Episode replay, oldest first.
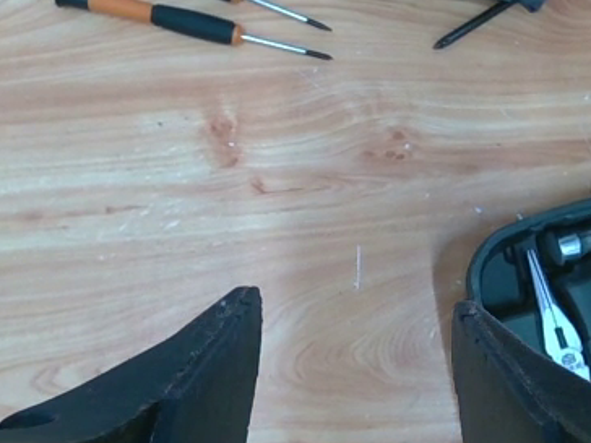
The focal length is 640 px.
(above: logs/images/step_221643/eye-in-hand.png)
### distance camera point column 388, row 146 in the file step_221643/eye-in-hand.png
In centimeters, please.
33.4 cm

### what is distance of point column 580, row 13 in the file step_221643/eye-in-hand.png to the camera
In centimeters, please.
34.1 cm

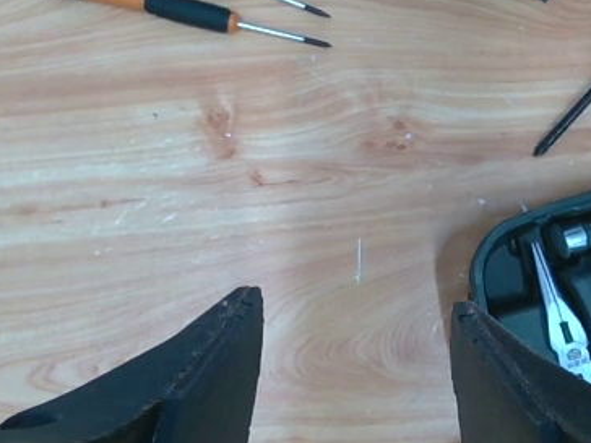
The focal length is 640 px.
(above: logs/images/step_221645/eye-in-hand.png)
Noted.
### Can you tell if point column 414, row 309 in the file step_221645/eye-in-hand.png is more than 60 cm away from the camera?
no

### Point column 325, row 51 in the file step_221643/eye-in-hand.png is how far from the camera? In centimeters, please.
34.0 cm

